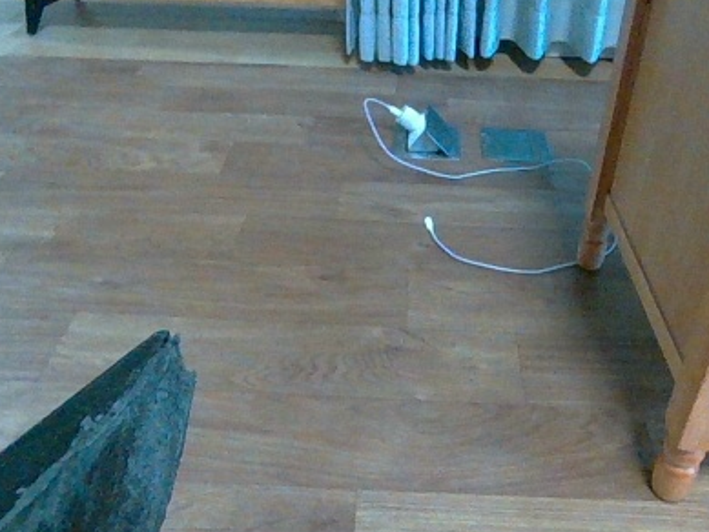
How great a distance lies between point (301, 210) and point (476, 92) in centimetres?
56.0

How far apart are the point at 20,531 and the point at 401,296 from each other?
2.965ft

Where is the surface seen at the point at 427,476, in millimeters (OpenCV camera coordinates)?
(75, 211, 744)

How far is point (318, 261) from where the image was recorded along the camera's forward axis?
40.49 inches

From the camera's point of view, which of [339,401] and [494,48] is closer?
[339,401]

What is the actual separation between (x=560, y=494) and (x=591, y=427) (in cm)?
9.9

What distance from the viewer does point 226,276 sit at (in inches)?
39.61

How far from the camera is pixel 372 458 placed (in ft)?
2.501

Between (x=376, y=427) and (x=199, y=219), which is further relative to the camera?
(x=199, y=219)

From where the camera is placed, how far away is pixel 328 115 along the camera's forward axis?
1.384 meters

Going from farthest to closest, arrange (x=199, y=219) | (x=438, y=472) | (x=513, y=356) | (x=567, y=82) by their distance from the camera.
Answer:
(x=567, y=82) > (x=199, y=219) > (x=513, y=356) > (x=438, y=472)

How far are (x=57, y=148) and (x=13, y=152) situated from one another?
0.070 metres

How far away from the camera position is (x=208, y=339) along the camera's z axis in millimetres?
911

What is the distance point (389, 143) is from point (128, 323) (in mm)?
576

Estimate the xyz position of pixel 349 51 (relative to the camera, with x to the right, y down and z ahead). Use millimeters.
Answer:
(-11, -469, 1569)

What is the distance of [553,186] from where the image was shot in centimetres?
118.3

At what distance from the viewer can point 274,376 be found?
0.861m

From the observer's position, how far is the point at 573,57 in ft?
5.336

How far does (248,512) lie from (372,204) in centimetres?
55.3

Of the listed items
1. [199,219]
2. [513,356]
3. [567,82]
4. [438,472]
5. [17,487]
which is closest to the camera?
[17,487]

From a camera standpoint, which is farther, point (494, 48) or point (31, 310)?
point (494, 48)

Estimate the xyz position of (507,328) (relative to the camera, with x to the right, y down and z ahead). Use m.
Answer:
(0.194, 0.079, 0.914)

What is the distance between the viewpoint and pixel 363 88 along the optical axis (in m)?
1.484
